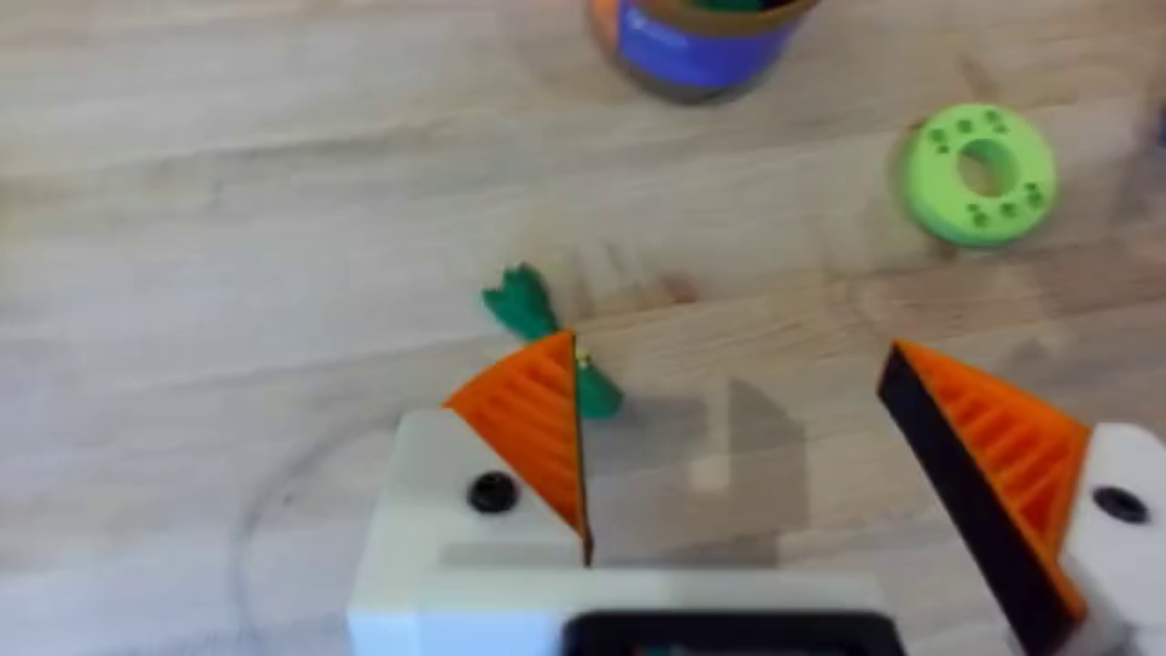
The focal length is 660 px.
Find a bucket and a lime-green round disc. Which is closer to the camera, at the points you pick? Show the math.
Bucket: at (698, 51), depth ≈ 35.3 cm
Lime-green round disc: at (977, 130), depth ≈ 40.6 cm
Depths: 35.3 < 40.6
Answer: bucket
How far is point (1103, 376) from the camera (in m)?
0.40
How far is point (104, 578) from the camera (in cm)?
35.1
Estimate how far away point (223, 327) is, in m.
0.38
